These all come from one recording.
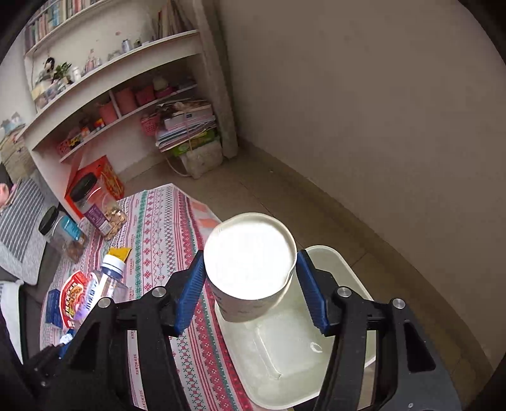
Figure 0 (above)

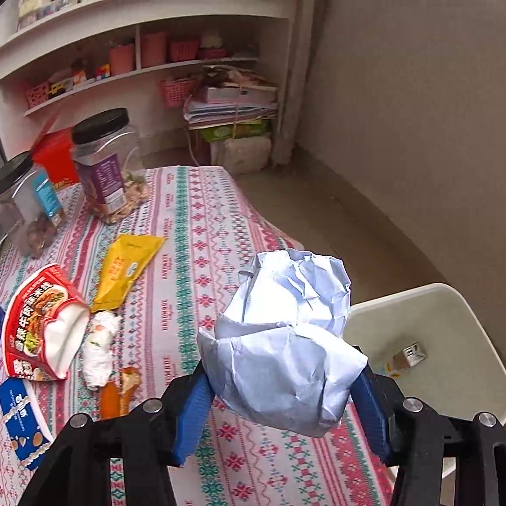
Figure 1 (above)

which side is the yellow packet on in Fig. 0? Left.
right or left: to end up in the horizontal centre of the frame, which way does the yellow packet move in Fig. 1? Right.
